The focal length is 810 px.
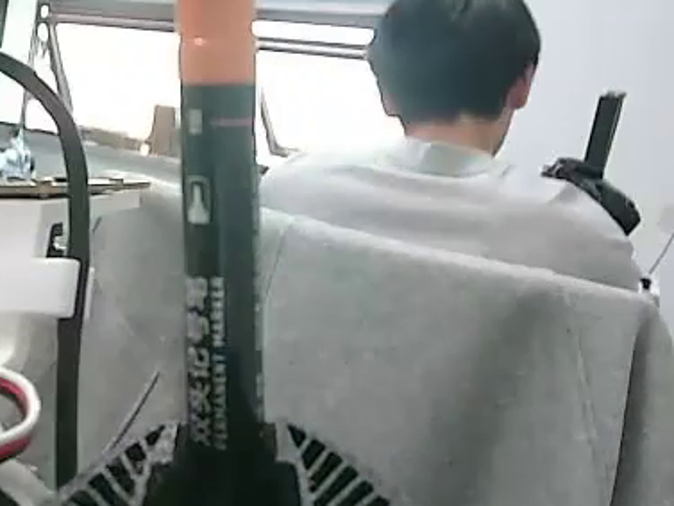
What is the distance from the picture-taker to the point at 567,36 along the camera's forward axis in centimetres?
190.9

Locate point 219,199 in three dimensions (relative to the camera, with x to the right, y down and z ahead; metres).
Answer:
(-0.017, -0.008, 0.116)

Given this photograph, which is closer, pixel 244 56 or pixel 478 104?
pixel 244 56

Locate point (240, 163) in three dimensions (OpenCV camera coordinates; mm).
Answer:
(-14, -13, 117)

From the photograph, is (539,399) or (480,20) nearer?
(539,399)

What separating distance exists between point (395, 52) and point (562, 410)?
394 mm

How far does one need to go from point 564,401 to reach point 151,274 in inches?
12.55

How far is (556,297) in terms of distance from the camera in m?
0.514

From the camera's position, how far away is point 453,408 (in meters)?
0.524

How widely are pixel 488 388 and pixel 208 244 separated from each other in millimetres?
427

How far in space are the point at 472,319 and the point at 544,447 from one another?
0.090 meters

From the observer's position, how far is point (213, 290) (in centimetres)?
11.7

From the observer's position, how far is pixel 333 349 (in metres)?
0.547

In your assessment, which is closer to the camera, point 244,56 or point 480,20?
point 244,56

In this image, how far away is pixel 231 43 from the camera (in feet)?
0.375

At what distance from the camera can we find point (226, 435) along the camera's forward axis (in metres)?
0.119

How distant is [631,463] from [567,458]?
4.1cm

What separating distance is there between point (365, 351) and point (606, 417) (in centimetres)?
15.3

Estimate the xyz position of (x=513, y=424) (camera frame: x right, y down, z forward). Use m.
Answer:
(0.111, 0.108, 0.514)

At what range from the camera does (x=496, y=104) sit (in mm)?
761

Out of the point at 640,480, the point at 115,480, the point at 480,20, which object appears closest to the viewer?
the point at 115,480

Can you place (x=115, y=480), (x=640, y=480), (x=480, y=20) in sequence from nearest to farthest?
(x=115, y=480), (x=640, y=480), (x=480, y=20)

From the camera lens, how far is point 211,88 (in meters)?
0.114
